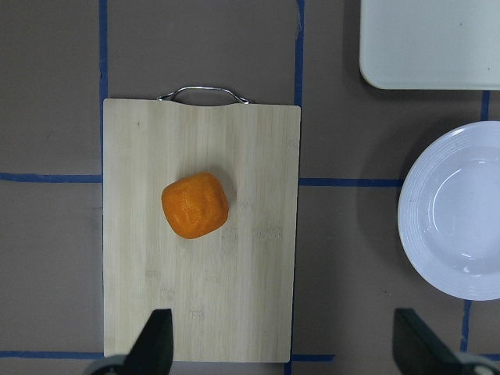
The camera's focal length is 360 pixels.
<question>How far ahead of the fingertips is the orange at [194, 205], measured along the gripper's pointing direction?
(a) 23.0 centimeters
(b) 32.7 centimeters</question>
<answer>a</answer>
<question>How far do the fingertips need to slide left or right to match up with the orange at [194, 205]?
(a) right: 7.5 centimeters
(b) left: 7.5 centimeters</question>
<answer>b</answer>
